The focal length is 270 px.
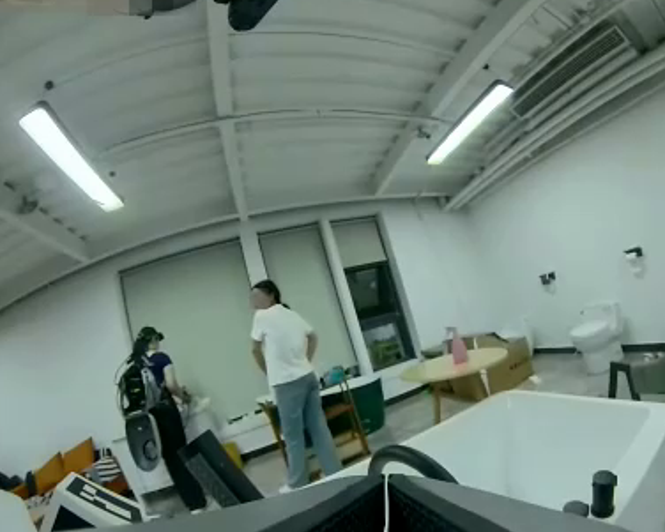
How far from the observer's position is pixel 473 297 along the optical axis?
3.511m

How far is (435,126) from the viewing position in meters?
2.443

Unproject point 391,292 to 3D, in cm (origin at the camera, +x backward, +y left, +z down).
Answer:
(-352.5, -78.3, 33.8)

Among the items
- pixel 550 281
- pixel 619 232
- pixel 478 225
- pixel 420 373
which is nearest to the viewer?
pixel 420 373

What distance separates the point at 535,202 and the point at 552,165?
0.498 meters

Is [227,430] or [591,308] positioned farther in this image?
[227,430]

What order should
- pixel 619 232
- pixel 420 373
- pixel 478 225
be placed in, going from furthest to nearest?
pixel 478 225, pixel 619 232, pixel 420 373

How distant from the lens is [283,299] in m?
3.224

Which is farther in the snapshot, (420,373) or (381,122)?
(381,122)

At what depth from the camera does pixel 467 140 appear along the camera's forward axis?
114.78 inches

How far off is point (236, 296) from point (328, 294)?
1.086m

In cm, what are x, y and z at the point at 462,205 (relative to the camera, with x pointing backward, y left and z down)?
(-396.8, -197.2, -102.8)

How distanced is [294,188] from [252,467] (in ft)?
10.062

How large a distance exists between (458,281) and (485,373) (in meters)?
1.732

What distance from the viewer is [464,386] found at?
2.311m

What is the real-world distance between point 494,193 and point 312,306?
292.2cm

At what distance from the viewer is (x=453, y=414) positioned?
2032 mm

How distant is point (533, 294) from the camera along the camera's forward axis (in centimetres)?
287.9

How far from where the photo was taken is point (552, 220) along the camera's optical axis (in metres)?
2.576

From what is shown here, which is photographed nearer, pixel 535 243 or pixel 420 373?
pixel 420 373

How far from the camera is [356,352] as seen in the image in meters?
3.104

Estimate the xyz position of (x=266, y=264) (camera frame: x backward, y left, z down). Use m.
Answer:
(-3.325, 0.795, -0.034)

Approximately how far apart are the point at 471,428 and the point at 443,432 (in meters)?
0.135
